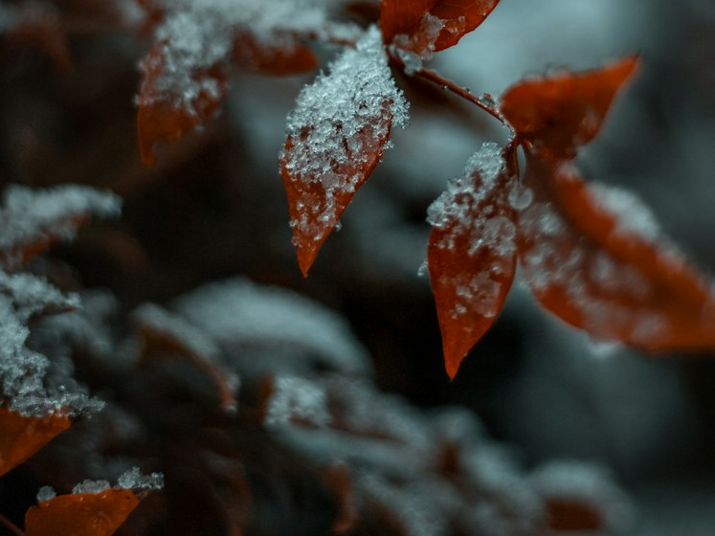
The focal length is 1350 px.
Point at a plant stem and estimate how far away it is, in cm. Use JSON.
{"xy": [459, 93], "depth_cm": 18.5}
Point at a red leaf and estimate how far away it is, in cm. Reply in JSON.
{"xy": [625, 274], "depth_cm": 19.9}
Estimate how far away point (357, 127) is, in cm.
18.1
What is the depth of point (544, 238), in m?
0.19
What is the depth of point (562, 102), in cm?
18.9
